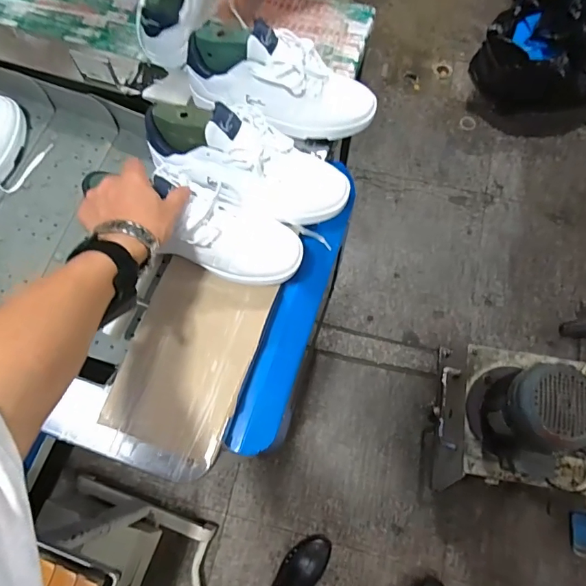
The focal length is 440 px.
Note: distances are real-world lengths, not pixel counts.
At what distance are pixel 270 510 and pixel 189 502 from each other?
225mm

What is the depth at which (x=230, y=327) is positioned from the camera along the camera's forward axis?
59.4 centimetres

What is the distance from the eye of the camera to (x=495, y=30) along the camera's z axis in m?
1.401

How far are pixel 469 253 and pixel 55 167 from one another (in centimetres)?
122.1

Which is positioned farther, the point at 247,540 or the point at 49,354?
the point at 247,540

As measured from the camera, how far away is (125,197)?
0.450 m

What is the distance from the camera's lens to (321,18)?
0.873 metres

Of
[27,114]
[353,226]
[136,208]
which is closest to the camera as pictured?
[136,208]

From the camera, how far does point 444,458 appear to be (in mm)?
1207

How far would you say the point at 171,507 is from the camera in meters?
1.218

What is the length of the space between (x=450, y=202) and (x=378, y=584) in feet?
3.891

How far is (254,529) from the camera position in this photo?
1.204 m

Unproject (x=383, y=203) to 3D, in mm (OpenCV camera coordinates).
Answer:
(316, -311, 1520)

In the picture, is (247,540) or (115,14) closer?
(115,14)

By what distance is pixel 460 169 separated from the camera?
1.551 m

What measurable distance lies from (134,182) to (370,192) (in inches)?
46.62

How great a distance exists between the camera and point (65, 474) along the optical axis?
1.240m

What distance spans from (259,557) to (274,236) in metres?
0.987

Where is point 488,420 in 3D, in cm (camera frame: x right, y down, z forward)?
(45.9, 29.9, 102.8)

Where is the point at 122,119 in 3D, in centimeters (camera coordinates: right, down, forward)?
(-29.2, -29.8, 74.8)

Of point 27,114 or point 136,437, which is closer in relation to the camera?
point 136,437

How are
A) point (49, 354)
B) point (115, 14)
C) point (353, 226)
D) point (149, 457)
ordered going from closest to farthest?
point (49, 354) → point (149, 457) → point (115, 14) → point (353, 226)

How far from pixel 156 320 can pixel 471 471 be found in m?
0.819
